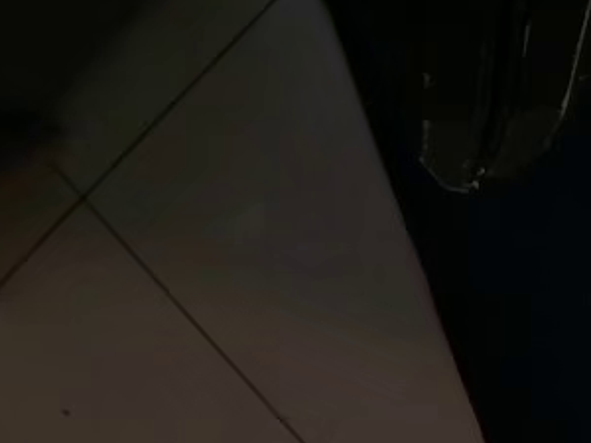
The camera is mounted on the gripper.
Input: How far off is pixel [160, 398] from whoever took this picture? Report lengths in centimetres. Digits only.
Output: 85.9
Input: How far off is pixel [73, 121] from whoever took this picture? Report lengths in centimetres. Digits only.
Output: 85.0
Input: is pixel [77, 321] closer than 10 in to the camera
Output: no
